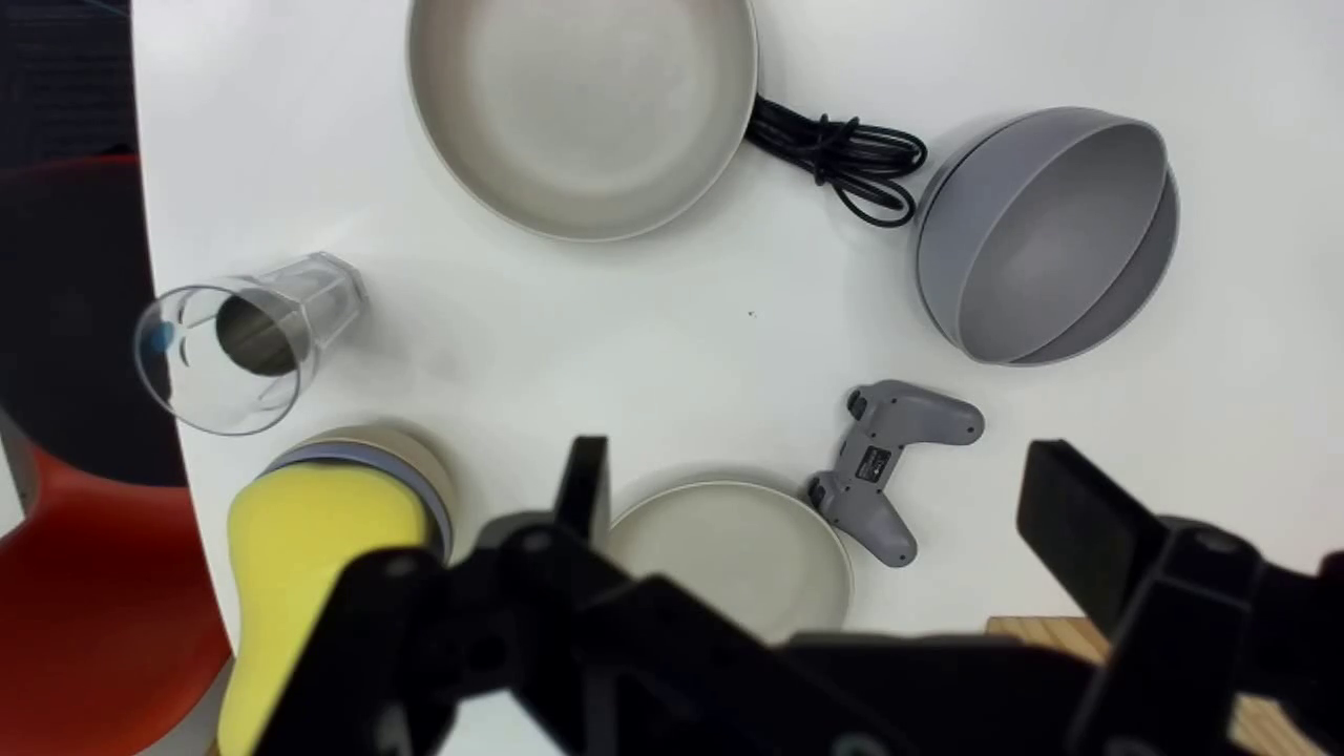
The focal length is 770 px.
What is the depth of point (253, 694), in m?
0.515
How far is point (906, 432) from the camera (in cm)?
59.0
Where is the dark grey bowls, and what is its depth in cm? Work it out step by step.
Position in the image: (1051, 236)
Edges: (918, 236), (1175, 236)
Size in the image = 1175 − 918 = 257 px
Real size ≈ 17.3 cm
Depth = focal length × real size ÷ size in the image = 770 × 17.3 ÷ 257 = 51.8 cm
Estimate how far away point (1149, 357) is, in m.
0.607
